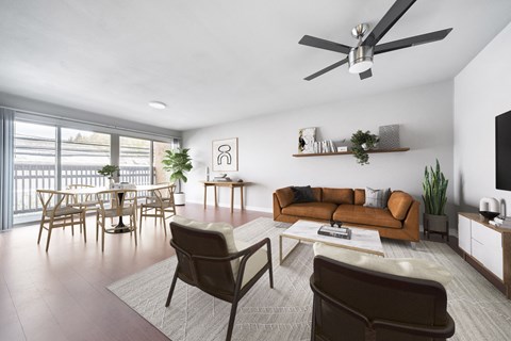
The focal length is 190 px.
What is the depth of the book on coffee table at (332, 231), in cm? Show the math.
Edge pixels: (318, 229), (351, 234)
True size ≈ 37.5 cm
Size in the image = √((351 - 318)² + (234 - 229)²) = 33 px
Distance = focal length × true size / size in the image = 190 × 37.5 / 33 = 215.9 cm
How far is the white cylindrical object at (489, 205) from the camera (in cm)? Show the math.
Edge pixels: (479, 205), (499, 205)
True size ≈ 21.7 cm
Size in the image = 499 - 479 = 20 px
Distance = focal length × true size / size in the image = 190 × 21.7 / 20 = 206.2 cm
